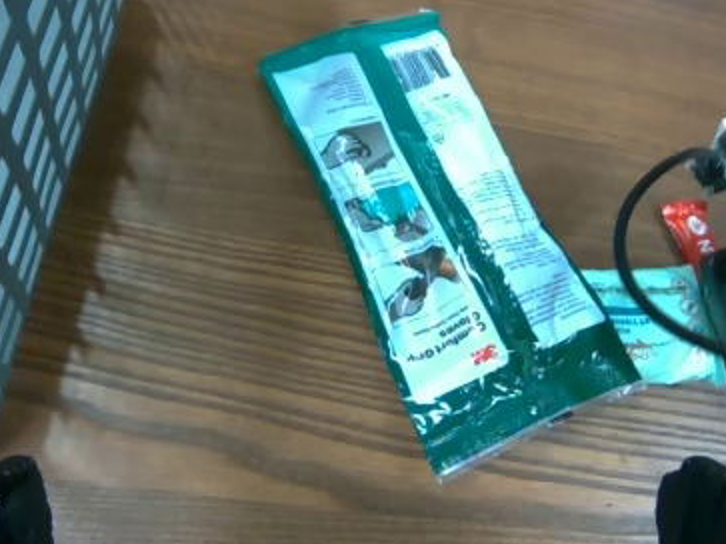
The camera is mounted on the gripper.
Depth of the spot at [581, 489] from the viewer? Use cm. Roughly 38.5 cm
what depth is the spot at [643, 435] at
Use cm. Roughly 40.3 cm
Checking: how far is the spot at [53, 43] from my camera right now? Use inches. Roughly 11.5 in
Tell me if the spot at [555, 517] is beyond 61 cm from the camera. No
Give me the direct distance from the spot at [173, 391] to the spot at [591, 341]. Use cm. Roughly 24.0 cm
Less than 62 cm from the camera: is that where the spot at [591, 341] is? Yes
